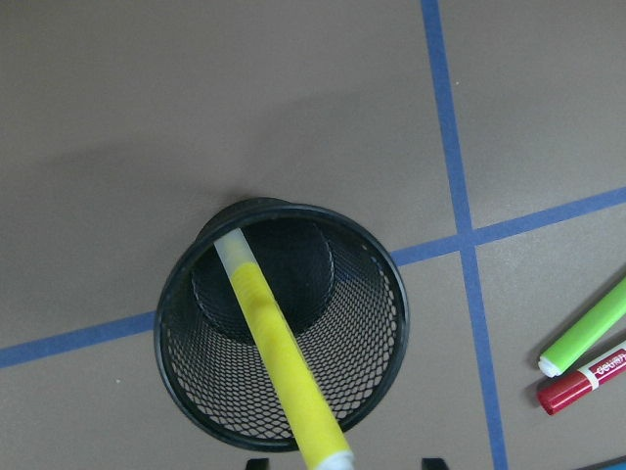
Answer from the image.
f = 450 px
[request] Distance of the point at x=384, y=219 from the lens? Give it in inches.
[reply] 10.3
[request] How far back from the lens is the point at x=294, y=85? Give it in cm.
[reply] 24.2
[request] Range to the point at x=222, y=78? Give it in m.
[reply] 0.235
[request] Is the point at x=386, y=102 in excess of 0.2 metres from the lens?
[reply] yes
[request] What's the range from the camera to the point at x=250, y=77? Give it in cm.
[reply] 23.7
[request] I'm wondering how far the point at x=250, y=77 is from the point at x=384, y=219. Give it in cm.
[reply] 10.7
